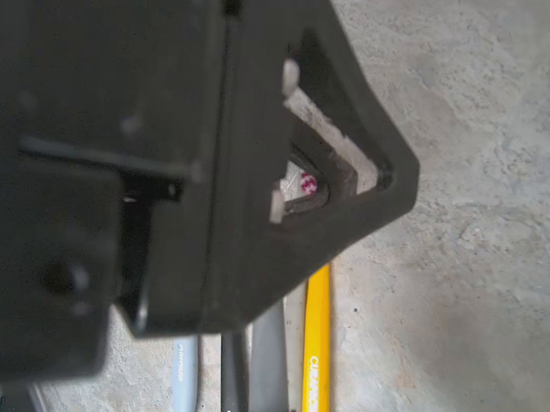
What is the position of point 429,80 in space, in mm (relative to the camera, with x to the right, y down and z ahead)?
(75, -56, 177)

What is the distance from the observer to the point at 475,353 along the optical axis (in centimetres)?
14.1

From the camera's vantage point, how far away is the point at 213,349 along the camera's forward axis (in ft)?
0.64

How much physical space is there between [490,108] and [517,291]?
0.08m

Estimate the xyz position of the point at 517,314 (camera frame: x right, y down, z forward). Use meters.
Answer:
(0.097, 0.041, 0.139)

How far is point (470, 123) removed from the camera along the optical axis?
164 mm

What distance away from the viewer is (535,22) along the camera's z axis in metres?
0.16

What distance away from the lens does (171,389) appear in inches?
7.88

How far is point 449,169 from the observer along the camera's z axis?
0.536ft

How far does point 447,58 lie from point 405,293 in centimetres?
10.8

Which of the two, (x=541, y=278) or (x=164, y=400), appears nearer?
(x=541, y=278)

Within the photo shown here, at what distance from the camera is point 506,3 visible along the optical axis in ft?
0.56

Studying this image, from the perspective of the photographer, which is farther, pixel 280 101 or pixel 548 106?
pixel 548 106

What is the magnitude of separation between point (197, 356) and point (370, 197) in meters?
0.15

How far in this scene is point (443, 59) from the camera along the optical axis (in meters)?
0.18

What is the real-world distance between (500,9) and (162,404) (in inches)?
10.35

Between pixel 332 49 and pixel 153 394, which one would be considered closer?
pixel 332 49
